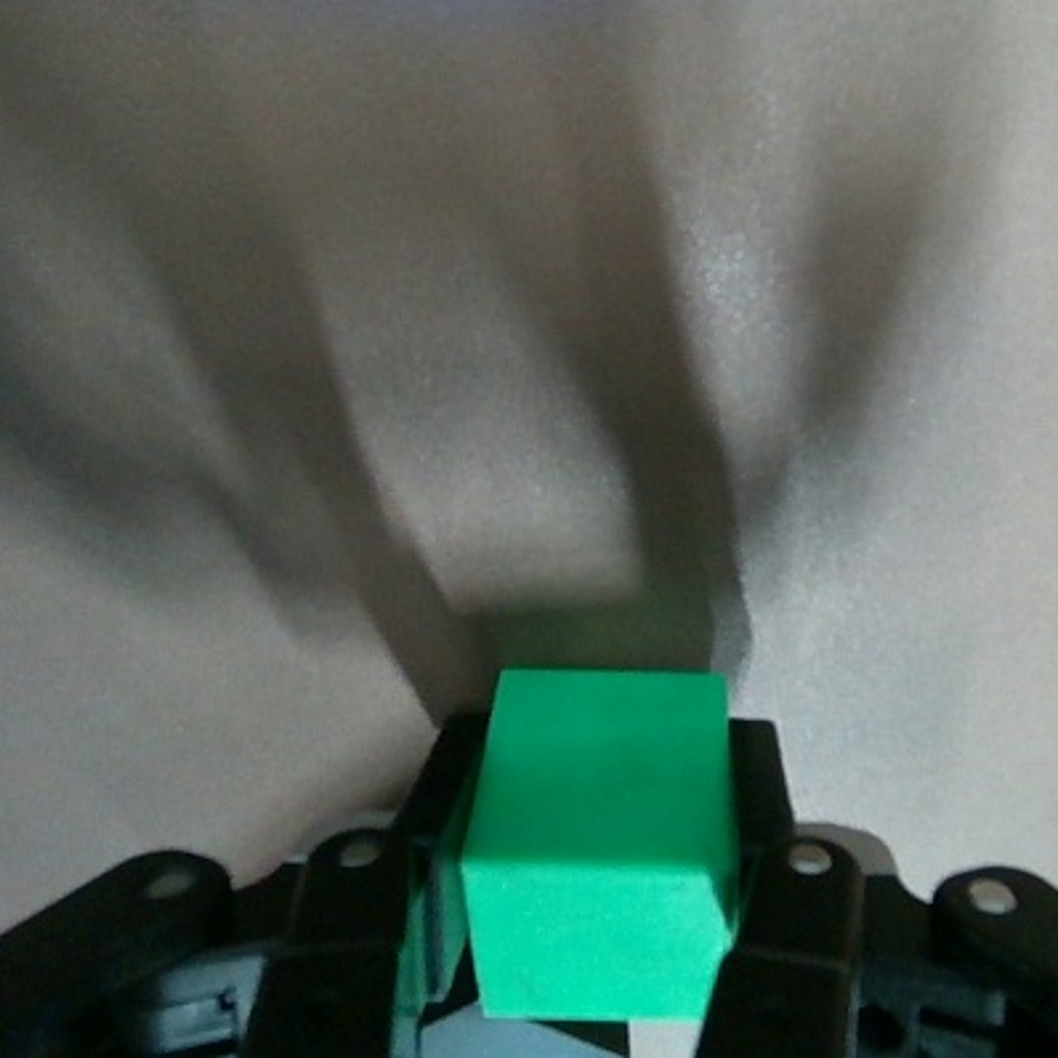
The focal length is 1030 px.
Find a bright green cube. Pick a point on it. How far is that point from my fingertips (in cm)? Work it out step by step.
Where the fingertips would meet: pixel (608, 820), depth ≈ 16.4 cm
Bright green cube: pixel (602, 820), depth ≈ 12.8 cm
Ahead = object depth − fingertip depth = 12.8 − 16.4 = -3.6 cm
Right of the fingertips ≈ 0.2 cm
Down from the fingertips ≈ -1.4 cm
Total distance = √(ahead² + right² + down²) = √((-3.6)² + 0.2² + (-1.4)²) = 3.9 cm
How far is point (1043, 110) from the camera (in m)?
0.106
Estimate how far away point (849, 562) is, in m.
0.144
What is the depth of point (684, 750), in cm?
13.8
